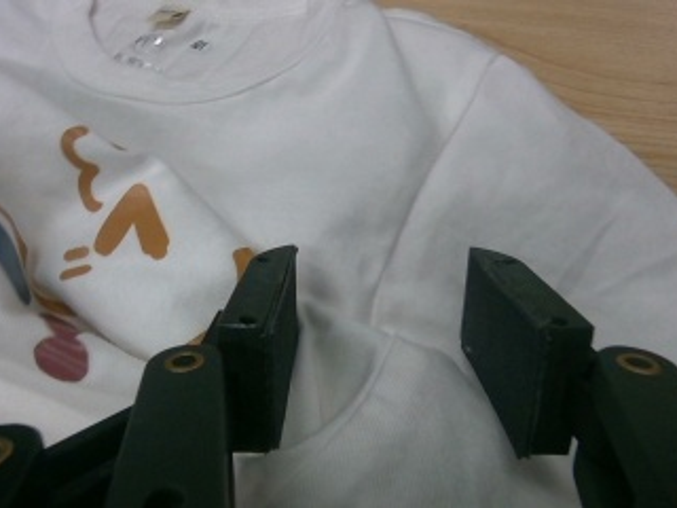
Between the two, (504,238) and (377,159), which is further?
(377,159)

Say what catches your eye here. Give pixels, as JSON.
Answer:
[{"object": "neckband", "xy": [202, 47]}]

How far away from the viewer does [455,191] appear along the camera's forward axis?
0.12 meters

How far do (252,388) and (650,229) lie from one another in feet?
0.29

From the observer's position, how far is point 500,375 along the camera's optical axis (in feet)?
0.26

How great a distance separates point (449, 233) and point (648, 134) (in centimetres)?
7.5

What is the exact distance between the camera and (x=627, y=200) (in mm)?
102

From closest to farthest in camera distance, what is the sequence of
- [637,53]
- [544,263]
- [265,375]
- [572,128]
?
[265,375]
[544,263]
[572,128]
[637,53]

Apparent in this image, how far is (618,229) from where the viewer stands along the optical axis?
9.9 cm

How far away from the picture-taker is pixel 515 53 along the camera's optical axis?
0.16 meters

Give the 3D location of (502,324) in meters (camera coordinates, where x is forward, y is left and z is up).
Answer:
(0.078, -0.028, -0.012)

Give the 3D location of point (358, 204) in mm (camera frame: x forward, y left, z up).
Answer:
(119, -5, 13)

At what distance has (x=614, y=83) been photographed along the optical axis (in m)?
0.14

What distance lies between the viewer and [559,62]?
15.1 cm

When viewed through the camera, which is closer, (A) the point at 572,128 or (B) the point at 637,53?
(A) the point at 572,128

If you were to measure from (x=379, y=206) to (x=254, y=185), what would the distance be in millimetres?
40

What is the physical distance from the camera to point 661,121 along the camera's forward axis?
0.14 meters

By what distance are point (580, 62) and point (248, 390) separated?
0.489 ft
